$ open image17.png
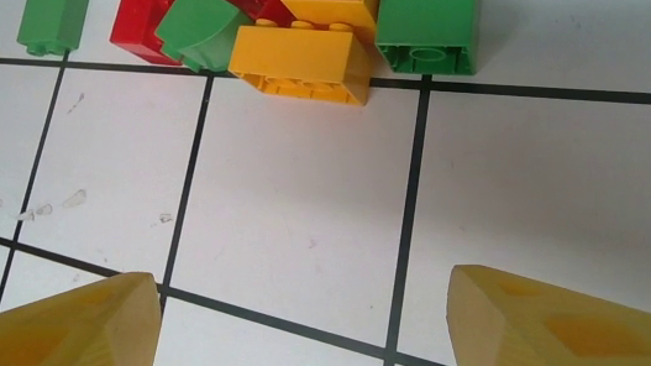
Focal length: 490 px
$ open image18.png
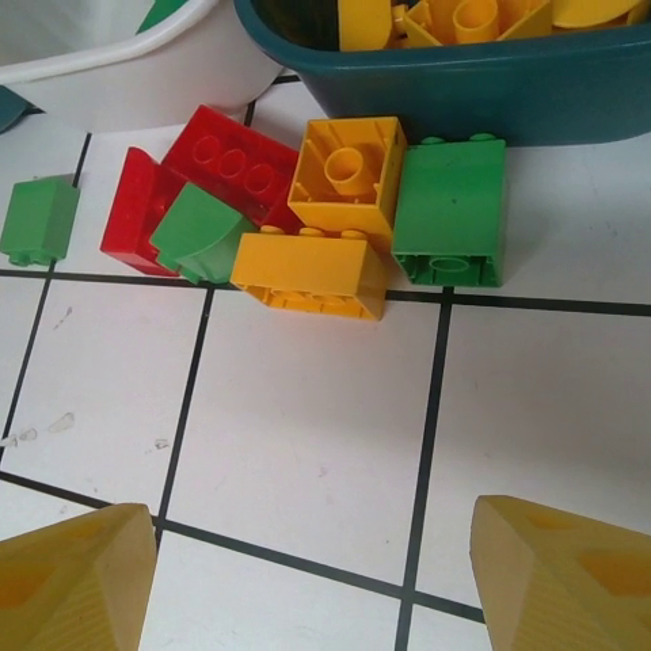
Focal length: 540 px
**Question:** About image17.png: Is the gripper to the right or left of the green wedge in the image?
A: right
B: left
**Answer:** A: right

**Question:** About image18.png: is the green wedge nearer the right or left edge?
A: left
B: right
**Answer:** A: left

